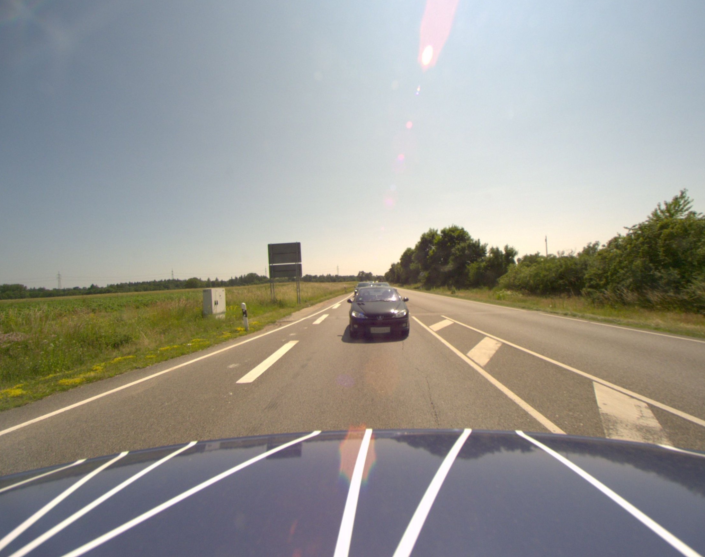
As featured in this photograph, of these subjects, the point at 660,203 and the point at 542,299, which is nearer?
the point at 542,299

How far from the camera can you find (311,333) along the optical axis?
31.6 feet

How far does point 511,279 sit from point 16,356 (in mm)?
28557

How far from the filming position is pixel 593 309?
11.8 m

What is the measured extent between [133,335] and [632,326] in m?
15.3

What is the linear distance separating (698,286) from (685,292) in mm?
447

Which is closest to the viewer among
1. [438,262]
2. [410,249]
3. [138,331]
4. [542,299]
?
[138,331]

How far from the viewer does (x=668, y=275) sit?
38.5 feet

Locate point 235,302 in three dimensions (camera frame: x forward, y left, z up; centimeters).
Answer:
(1728, 669, -136)

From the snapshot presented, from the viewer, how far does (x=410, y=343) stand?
24.7 feet

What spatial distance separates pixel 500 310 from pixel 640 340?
724 centimetres

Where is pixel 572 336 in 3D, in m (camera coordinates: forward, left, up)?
(7.69, -6.07, -1.58)

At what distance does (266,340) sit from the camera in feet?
29.0

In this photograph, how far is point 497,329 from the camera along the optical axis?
30.0ft

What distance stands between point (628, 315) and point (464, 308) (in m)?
6.65

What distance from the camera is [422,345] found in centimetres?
726

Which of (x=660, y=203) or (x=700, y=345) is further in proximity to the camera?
(x=660, y=203)

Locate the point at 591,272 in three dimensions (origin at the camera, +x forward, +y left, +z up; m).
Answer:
(16.38, -14.09, 0.37)

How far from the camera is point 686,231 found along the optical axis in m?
12.2

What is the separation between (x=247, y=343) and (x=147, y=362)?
7.87ft

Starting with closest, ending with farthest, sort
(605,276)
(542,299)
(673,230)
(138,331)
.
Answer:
(138,331) → (673,230) → (605,276) → (542,299)

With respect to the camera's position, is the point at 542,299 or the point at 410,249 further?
the point at 410,249

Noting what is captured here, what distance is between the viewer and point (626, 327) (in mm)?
8299
